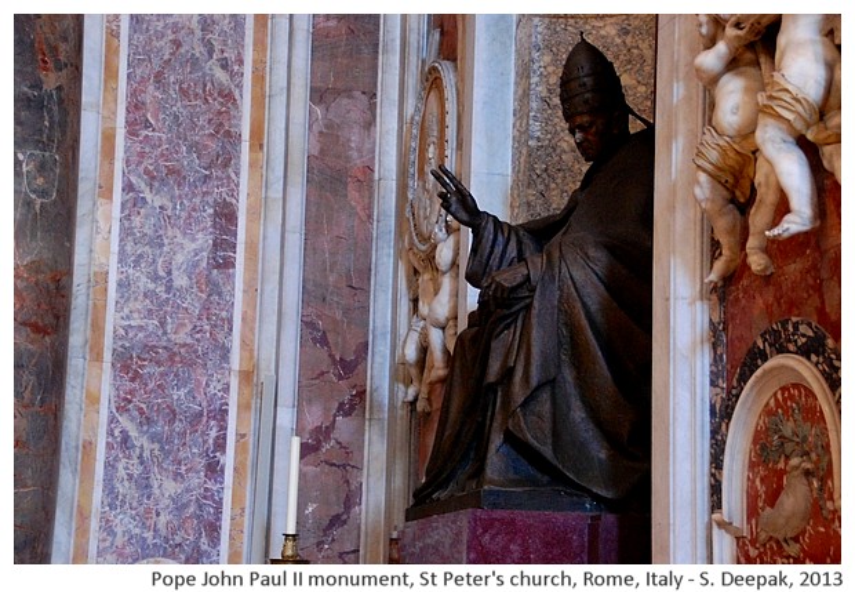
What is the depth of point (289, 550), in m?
6.398
